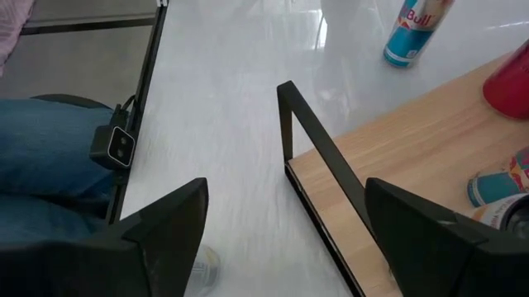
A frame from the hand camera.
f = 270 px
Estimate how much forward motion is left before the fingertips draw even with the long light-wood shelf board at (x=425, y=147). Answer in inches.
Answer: 6.9 inches
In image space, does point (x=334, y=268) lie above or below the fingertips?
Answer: below
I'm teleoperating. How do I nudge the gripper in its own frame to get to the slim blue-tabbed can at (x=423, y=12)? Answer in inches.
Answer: 7.1 inches right, then 3.7 inches up, then 10.2 inches forward
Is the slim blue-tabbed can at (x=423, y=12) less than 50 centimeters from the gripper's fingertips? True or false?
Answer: true
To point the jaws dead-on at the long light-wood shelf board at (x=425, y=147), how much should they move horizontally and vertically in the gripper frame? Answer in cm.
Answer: 16.4 centimeters right, then 4.5 centimeters down
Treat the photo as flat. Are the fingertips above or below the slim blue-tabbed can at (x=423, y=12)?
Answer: below
